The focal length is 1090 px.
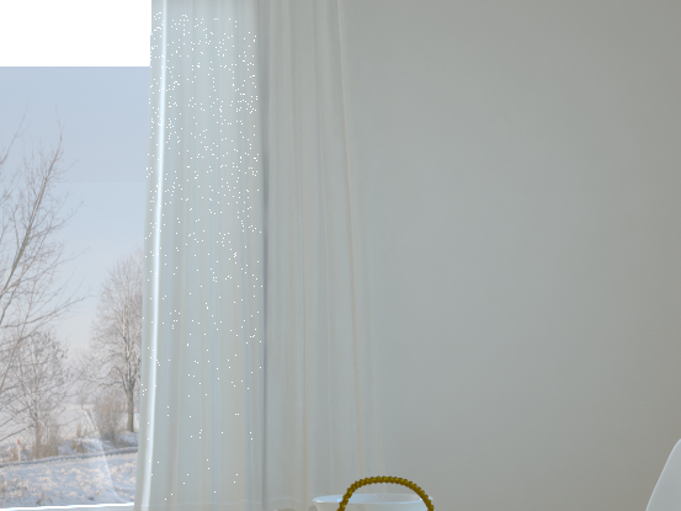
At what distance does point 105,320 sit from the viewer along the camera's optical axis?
3.69 meters

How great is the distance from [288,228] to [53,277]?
81cm

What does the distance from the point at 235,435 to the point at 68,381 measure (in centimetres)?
62

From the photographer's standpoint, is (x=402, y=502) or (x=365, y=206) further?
(x=365, y=206)

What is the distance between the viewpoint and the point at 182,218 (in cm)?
357

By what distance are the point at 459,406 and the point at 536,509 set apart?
408 millimetres

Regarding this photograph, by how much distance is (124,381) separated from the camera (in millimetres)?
3674

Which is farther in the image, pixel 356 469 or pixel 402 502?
pixel 356 469

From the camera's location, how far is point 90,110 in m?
3.76

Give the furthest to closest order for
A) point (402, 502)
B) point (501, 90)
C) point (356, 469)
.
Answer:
1. point (501, 90)
2. point (356, 469)
3. point (402, 502)

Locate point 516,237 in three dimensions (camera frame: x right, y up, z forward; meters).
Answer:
(0.60, 0.06, 3.70)

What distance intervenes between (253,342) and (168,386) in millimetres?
299

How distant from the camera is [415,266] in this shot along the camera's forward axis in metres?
3.67

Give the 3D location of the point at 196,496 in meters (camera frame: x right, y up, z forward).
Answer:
(-0.44, -0.74, 3.44)

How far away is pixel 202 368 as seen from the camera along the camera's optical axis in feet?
11.5

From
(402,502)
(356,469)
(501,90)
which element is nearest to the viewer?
(402,502)

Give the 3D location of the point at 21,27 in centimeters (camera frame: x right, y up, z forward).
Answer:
(-111, 79, 378)

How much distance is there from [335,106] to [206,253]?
65cm

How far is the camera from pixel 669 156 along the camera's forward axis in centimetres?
376

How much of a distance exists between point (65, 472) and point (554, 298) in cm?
170

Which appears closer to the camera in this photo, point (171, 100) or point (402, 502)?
point (402, 502)

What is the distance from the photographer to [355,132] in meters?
3.64

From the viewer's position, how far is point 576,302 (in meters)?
3.69
